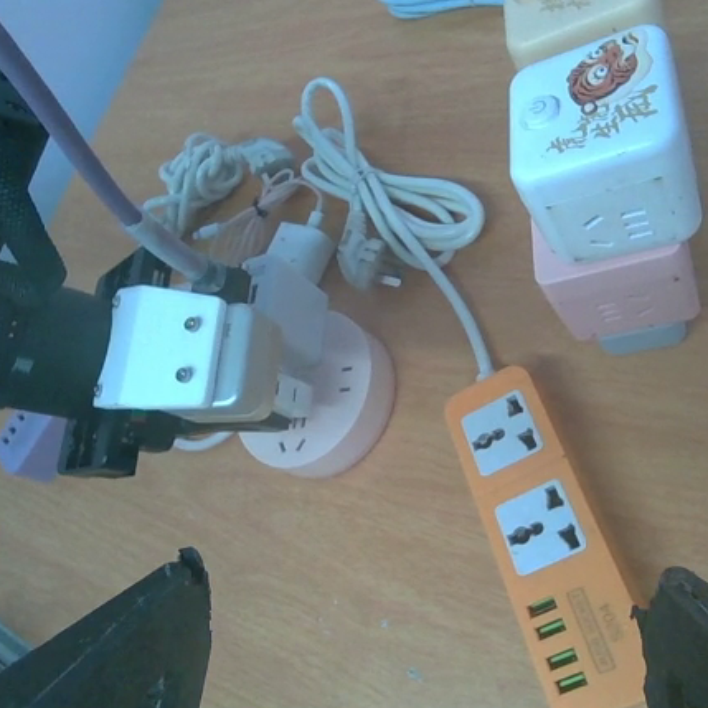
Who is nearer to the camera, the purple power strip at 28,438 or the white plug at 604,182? The white plug is the nearer one.
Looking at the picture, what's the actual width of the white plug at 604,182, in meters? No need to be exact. Approximately 0.06 m.
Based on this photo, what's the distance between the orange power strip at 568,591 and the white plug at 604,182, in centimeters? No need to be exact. I'd say 17 cm.
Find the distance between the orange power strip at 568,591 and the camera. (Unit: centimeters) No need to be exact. Approximately 27 cm.
